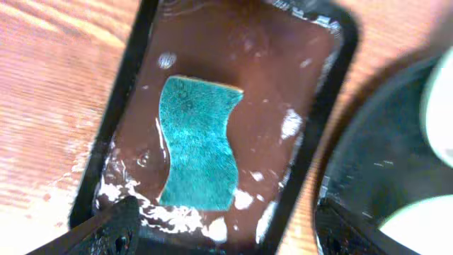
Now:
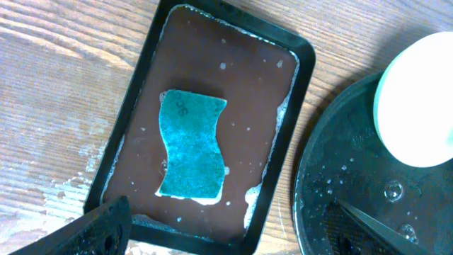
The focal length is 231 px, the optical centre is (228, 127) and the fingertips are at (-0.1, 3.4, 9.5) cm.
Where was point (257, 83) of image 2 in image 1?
[281, 69]
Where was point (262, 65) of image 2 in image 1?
[288, 46]
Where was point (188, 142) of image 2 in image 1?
[194, 143]
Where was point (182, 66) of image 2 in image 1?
[188, 45]
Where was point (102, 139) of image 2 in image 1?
[92, 133]
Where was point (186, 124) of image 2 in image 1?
[191, 121]
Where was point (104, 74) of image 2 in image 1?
[90, 53]
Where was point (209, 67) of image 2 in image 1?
[221, 47]
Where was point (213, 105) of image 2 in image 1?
[225, 98]
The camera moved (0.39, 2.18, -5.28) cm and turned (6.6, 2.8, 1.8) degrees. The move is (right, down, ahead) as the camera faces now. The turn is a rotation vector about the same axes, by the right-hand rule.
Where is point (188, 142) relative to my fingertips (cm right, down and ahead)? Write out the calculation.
Match in image 1: (194, 143)
Lens distortion: small
Without the rotation = (194, 143) rotated by (-6.6, -2.8, -1.8) degrees = (183, 172)
Parallax in y = 172 - 142 = 30 px
Pixels from centre = 172 - 127 = 45 px
Depth = (focal length × move down - pixels from centre × move ahead) / parallax = (231 × 2.18 - 45 × (-5.28)) / 30 = (503.58 - (-237.6)) / 30 = 741.18 / 30 = 24.7 cm
Right of the camera = (x - centre x) × depth / focal length = (188 - 228) × 24.7 / 231 = -4.3 cm
Down from the camera = (y - centre y) × depth / focal length = (142 - 127) × 24.7 / 231 = 1.6 cm
Offset = (right, down, depth) - fingertips = (-4.3, 1.6, 24.7) - (-0.1, 3.4, 9.5) = (-4.2, -1.8, 15.2) cm
Between the fingers? no
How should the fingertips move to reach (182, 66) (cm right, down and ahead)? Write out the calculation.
Match in image 1: (188, 45)
Lens distortion: small
Without the rotation = (188, 45) rotated by (-6.6, -2.8, -1.8) degrees = (176, 75)
Parallax in y = 75 - 66 = 9 px, too small to triangulate
Depth by eye ≈ 27.4 cm
Right of the camera = (x - centre x) × depth / focal length = (182 - 228) × 27.4 / 231 = -5.5 cm
Down from the camera = (y - centre y) × depth / focal length = (66 - 127) × 27.4 / 231 = -7.2 cm
Offset = (right, down, depth) - fingertips = (-5.5, -7.2, 27.4) - (-0.1, 3.4, 9.5) = (-5.4, -10.6, 17.9) cm
Between the fingers? no
